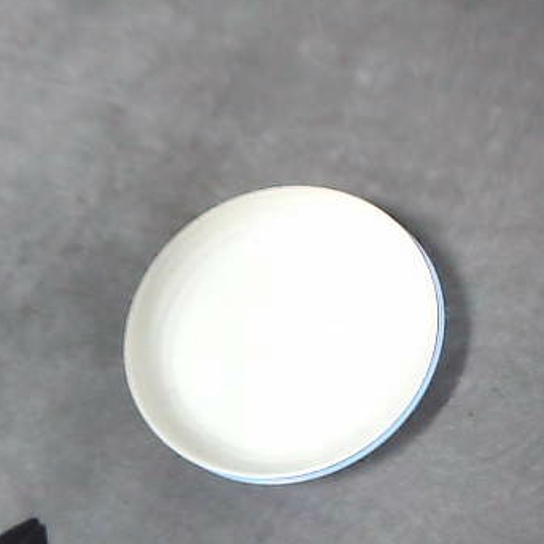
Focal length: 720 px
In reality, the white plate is 19.8 centimeters wide.
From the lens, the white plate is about 47.1 centimeters away.
